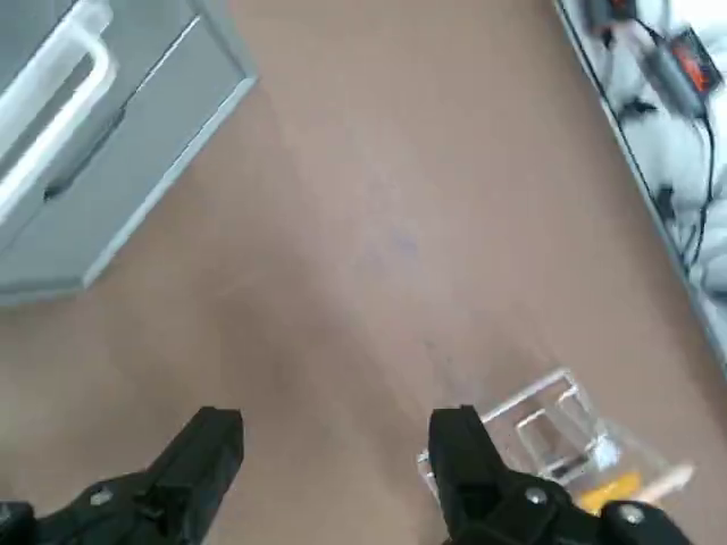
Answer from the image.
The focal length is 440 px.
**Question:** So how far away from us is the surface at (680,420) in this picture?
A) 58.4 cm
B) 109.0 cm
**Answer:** A) 58.4 cm

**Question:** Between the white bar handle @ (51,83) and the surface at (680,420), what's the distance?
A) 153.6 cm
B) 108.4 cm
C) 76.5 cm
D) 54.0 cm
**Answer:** C) 76.5 cm

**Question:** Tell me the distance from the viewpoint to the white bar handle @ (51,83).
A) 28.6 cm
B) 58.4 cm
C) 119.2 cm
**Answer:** A) 28.6 cm

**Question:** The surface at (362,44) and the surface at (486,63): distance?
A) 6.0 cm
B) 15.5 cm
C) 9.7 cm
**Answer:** B) 15.5 cm

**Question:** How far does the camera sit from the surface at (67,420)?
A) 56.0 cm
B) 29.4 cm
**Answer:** A) 56.0 cm

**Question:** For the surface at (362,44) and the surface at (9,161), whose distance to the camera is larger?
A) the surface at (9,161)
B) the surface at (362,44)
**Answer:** B) the surface at (362,44)

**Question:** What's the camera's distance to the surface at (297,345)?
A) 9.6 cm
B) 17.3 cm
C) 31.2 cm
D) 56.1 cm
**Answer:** D) 56.1 cm

